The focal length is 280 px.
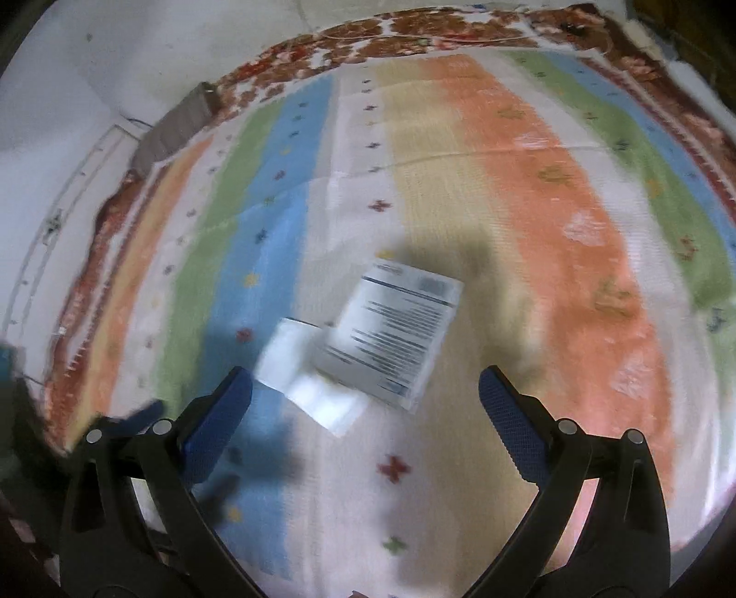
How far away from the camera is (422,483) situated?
15.2cm

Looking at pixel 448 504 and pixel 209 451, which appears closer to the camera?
pixel 209 451

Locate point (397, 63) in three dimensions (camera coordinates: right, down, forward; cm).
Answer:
(7.0, -49.0, 46.1)

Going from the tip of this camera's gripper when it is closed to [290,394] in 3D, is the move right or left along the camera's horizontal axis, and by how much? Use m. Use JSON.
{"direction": "left", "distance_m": 0.060}

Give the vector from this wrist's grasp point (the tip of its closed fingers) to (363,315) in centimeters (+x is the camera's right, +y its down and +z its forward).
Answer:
(-0.2, -1.9, 6.8)

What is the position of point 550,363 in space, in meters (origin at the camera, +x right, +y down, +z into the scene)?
(0.132, 0.051, 0.165)

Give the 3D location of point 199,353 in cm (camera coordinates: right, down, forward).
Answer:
(-18.0, 6.8, 26.5)

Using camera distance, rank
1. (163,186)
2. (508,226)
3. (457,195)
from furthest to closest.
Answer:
(163,186) > (457,195) > (508,226)

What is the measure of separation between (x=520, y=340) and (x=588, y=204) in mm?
163

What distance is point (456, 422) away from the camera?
0.549 feet

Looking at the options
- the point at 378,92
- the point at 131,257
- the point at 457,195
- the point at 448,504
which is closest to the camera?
the point at 448,504

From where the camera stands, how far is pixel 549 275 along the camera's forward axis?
0.632 feet

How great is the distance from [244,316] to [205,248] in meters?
0.16

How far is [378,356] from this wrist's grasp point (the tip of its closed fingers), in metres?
0.05

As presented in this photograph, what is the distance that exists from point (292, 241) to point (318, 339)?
11.8 centimetres

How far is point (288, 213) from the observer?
31.6 cm

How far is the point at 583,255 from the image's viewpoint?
188mm

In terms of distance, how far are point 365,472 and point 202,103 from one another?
104.4 cm

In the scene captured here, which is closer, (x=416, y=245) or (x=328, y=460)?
(x=328, y=460)

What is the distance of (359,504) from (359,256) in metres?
0.20

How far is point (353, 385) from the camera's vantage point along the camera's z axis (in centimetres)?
17.3

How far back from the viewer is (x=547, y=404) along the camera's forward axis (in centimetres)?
15.2

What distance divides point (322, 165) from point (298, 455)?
0.33 meters

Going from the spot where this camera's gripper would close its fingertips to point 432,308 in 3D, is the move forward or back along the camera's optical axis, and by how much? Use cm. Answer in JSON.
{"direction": "forward", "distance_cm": 5.9}

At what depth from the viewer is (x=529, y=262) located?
0.20 metres

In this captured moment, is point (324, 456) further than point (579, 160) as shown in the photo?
No

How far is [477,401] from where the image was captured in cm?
17.0
